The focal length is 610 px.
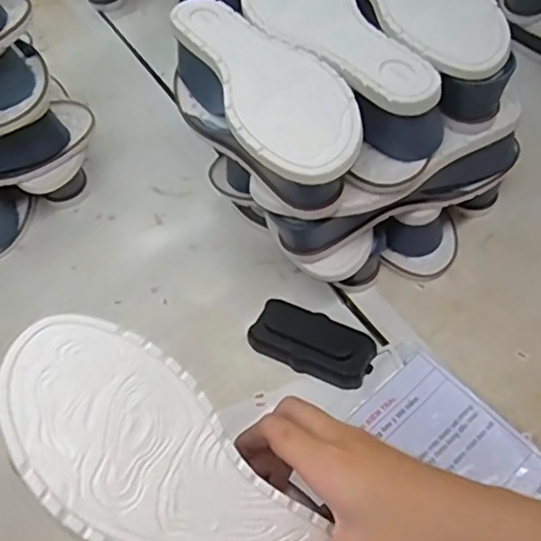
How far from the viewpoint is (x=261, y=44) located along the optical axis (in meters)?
0.48

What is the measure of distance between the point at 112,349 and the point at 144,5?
2.387 ft

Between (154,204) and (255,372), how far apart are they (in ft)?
0.76

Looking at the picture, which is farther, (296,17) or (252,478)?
(296,17)

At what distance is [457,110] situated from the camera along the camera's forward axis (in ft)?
1.56

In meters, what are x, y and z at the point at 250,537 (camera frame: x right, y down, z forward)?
(-0.010, 0.139, 0.333)

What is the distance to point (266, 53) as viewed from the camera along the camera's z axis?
1.568ft

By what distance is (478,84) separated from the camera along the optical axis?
0.45m

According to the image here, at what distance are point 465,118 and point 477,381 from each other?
0.719ft

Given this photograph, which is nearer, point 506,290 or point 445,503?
point 445,503

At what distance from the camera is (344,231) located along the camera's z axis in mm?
496

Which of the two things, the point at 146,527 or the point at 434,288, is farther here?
the point at 434,288

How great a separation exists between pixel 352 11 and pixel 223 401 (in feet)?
1.13

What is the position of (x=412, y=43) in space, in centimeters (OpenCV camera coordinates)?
(11.0, -17.5, 45.7)

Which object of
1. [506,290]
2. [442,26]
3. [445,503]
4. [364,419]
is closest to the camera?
[445,503]

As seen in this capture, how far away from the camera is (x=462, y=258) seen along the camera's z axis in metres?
0.58

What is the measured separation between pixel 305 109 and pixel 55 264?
34.0cm

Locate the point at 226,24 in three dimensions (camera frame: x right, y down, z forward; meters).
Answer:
(-0.037, -0.204, 0.504)

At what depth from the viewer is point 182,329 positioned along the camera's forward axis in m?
0.58

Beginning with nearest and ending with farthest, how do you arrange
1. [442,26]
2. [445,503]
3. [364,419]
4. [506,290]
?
[445,503] → [442,26] → [364,419] → [506,290]

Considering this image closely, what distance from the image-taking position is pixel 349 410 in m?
0.51

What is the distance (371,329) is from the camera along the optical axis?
1.821ft

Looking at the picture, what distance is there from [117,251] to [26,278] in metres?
0.09
